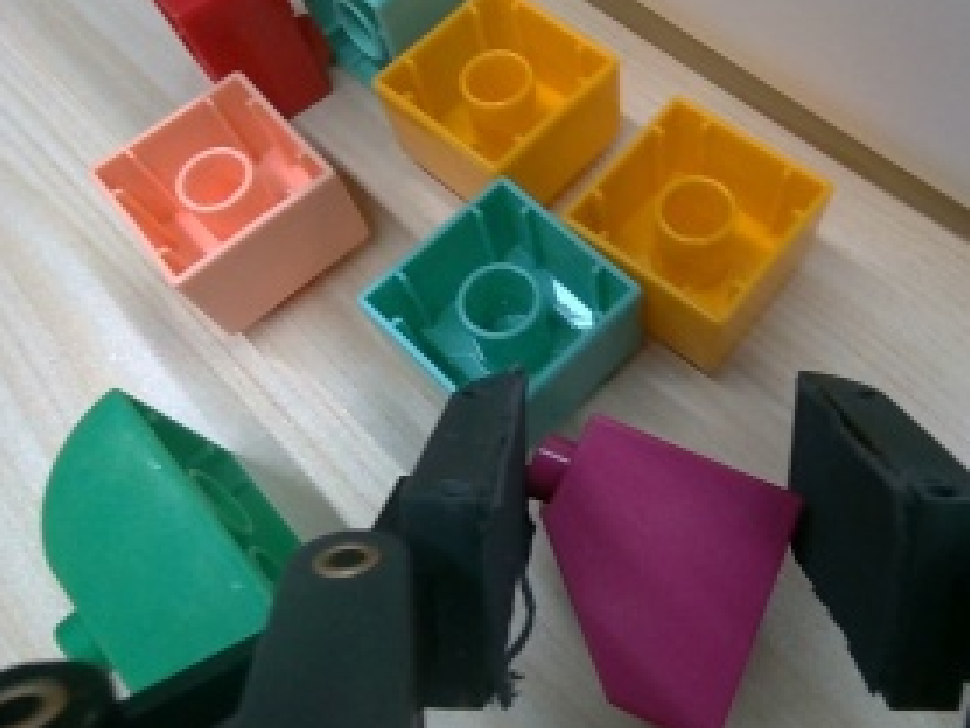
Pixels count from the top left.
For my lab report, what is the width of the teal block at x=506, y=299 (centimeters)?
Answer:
3.5 centimetres
